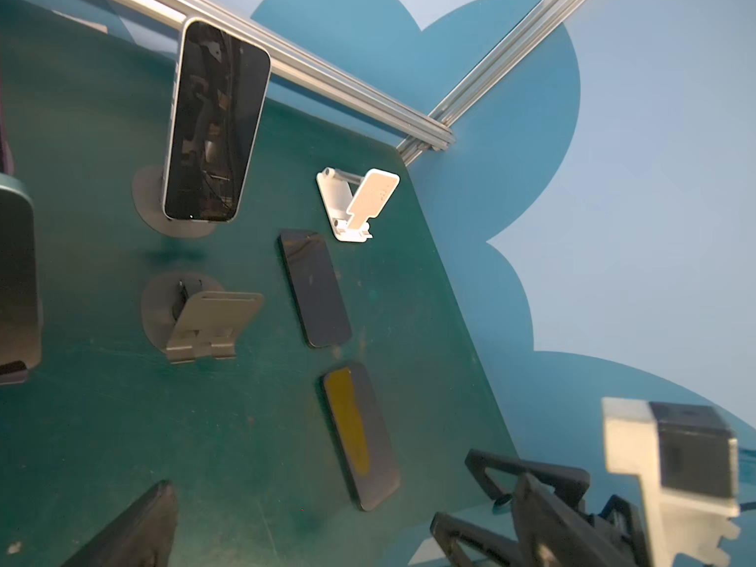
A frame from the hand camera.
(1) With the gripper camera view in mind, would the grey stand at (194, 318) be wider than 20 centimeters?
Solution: No
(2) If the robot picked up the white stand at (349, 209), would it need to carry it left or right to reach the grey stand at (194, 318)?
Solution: Left
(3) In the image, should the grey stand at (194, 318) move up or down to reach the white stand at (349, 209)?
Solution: Up
